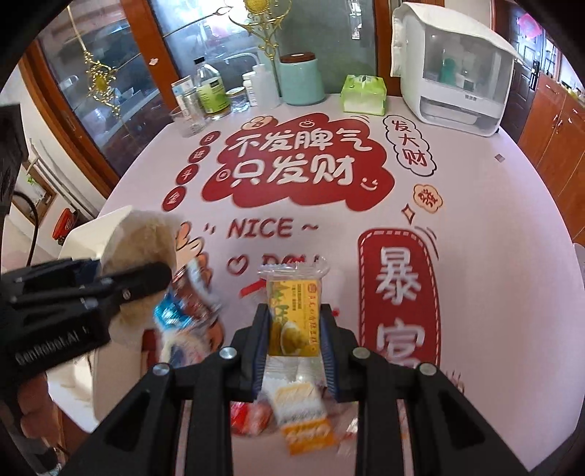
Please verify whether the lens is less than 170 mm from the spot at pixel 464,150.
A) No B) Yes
A)
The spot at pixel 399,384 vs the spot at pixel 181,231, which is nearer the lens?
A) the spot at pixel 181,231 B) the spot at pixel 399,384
B)
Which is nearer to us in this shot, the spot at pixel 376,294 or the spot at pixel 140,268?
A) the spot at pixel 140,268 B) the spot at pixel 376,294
A)
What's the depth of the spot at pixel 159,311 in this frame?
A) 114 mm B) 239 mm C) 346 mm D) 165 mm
B)
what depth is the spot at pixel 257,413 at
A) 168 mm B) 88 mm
A)
